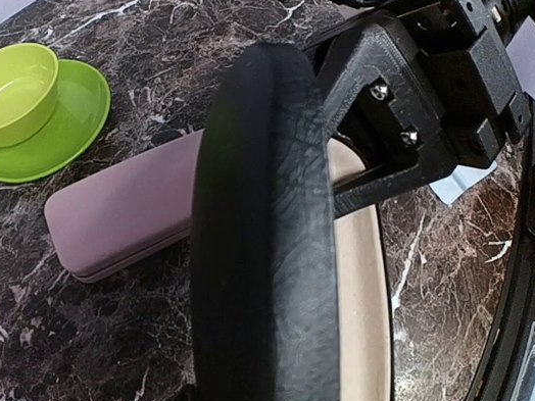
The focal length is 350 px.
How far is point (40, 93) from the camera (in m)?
0.297
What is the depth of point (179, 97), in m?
0.333
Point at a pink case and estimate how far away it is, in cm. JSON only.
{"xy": [118, 215], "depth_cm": 24.0}
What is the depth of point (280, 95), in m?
0.058
